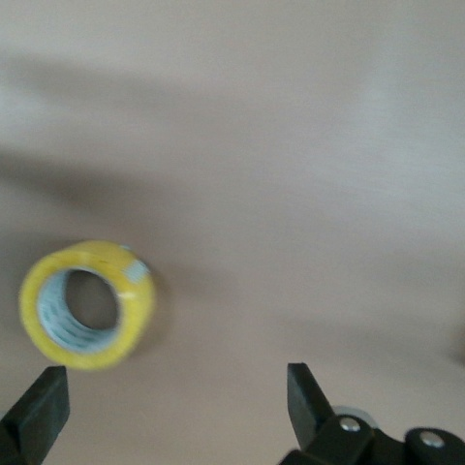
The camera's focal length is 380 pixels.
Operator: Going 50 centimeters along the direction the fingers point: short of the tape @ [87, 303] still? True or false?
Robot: false
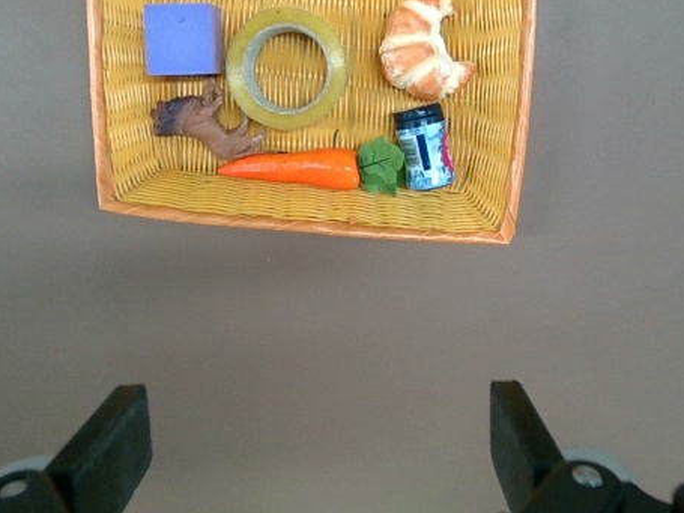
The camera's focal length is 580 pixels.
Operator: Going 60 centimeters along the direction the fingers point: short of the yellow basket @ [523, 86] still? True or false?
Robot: false
